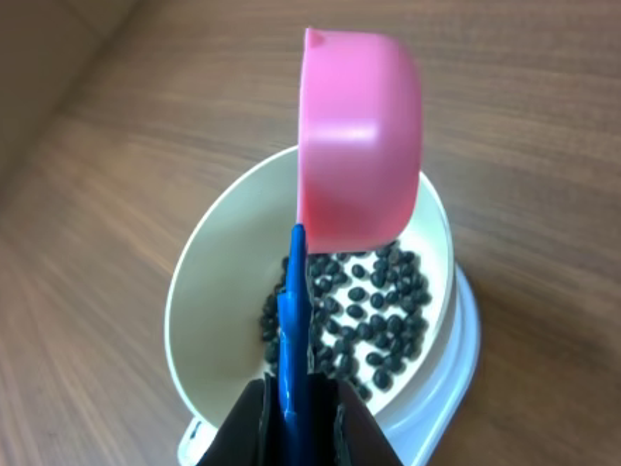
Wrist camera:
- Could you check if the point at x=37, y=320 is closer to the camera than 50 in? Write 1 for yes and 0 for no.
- 1
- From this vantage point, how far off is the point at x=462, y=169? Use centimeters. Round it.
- 33 cm
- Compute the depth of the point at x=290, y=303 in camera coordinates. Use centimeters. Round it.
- 9 cm
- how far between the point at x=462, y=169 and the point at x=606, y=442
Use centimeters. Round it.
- 19 cm
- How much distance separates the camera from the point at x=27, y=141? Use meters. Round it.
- 0.81 m
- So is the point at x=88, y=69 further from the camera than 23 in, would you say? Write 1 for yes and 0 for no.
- 1
